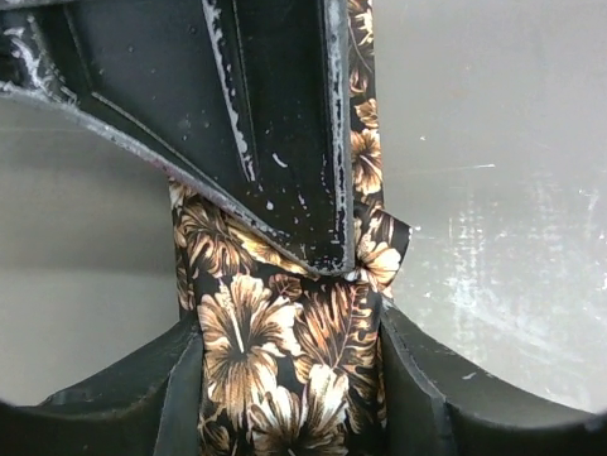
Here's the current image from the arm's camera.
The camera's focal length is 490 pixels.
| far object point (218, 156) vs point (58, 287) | point (58, 287) |
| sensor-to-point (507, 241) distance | 0.16 metres |
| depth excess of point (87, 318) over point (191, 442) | 0.06 metres |
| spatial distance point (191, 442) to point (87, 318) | 0.08 metres |
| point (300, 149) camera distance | 0.11 metres |
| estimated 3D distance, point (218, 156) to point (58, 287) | 0.09 metres |
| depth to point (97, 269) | 0.16 metres |
